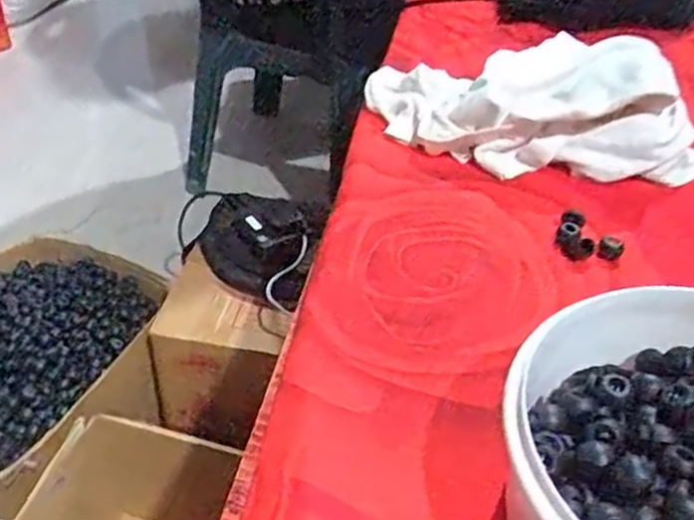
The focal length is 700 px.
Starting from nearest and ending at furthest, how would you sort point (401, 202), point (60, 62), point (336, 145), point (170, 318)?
point (401, 202) → point (170, 318) → point (336, 145) → point (60, 62)

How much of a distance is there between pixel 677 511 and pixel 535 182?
11.62 inches

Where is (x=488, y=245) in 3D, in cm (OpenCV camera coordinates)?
(9.0, -0.9, 44.6)

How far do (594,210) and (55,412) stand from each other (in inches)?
21.68

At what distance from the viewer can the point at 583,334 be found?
307 millimetres

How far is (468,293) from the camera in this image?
0.409 meters

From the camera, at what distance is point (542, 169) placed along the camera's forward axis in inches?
20.08

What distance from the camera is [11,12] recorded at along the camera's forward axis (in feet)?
5.580

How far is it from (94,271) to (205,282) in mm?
144

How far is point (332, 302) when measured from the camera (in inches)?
15.73

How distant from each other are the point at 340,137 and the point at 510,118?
30.69 inches

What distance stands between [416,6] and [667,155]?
35.2 centimetres

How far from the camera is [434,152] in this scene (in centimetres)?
52.5

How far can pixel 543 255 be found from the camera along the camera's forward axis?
1.446 feet

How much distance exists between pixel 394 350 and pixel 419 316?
0.030 m

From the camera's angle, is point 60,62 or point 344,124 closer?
point 344,124

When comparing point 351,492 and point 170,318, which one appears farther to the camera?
point 170,318

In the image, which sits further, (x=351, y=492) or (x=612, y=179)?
(x=612, y=179)

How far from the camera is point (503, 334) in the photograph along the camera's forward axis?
384 millimetres

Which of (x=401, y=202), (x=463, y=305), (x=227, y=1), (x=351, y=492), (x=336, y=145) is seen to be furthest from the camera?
(x=336, y=145)

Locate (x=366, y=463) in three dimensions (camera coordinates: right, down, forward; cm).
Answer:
(0.9, 9.4, 32.0)

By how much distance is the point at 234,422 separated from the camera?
0.821 metres

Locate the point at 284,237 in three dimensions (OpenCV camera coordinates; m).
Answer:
(-0.077, -0.027, 0.858)
